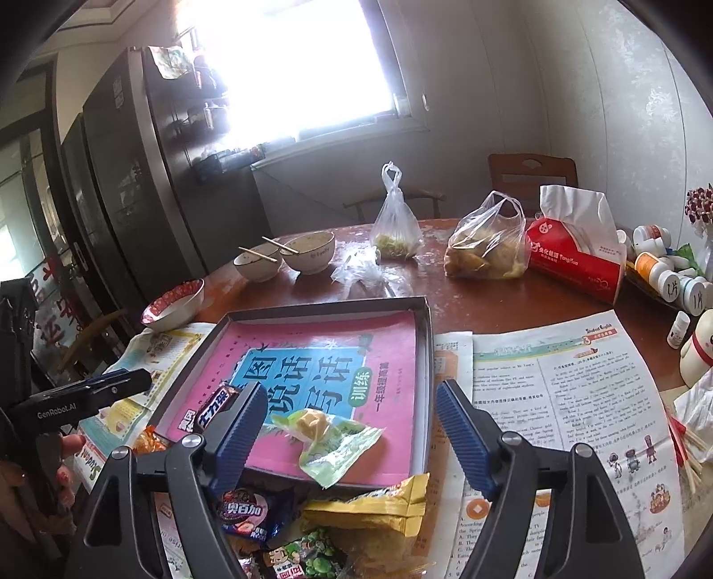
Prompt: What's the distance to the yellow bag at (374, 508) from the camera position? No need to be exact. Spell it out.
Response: thirteen centimetres

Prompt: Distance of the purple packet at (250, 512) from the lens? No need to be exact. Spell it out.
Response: sixteen centimetres

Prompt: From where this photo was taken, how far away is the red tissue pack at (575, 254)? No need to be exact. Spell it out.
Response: thirty centimetres

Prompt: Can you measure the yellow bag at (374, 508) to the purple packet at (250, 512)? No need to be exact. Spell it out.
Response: eleven centimetres

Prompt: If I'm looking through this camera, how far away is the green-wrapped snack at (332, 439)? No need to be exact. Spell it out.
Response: twenty-one centimetres

